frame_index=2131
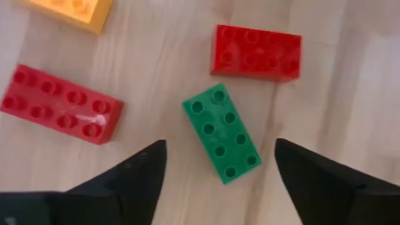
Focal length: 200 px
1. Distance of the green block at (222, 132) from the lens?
0.137 m
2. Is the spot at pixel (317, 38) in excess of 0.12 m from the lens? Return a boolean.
True
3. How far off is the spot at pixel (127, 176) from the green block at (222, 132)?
0.082 m
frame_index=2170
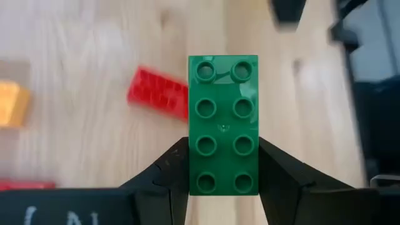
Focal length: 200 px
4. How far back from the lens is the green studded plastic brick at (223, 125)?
0.088 m
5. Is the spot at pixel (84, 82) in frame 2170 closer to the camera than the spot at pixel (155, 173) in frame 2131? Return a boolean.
False
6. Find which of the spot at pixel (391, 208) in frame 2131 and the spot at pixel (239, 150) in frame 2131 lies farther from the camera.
The spot at pixel (239, 150) in frame 2131
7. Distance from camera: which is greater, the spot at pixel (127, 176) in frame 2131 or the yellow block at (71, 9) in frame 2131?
The yellow block at (71, 9) in frame 2131
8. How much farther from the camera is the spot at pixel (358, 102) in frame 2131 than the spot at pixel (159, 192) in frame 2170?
0.115 m
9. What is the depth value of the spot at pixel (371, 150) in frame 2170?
0.260 m
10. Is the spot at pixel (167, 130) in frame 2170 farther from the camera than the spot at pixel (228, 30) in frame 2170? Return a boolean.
False
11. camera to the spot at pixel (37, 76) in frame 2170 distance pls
0.167 m
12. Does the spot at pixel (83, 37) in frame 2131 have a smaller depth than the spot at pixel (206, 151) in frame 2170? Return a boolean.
False
